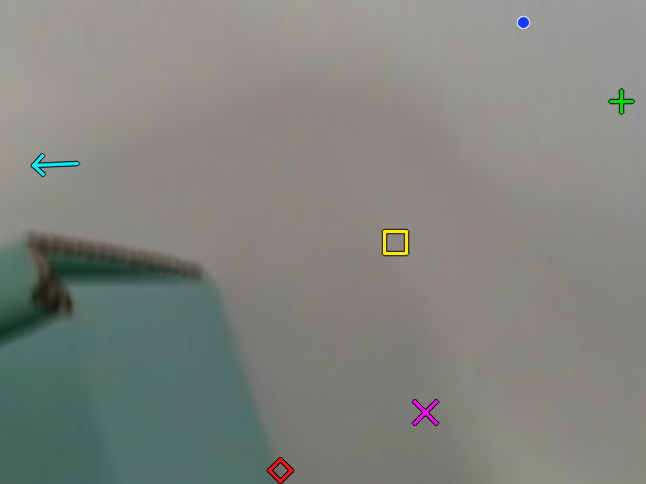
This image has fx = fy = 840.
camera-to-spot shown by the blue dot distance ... 0.105 meters.
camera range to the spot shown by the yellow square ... 0.108 meters.
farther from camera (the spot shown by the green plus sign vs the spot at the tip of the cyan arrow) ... The spot at the tip of the cyan arrow.
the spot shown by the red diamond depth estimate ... 0.110 meters.
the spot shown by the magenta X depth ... 0.105 meters.
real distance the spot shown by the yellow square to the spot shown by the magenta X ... 0.022 meters.
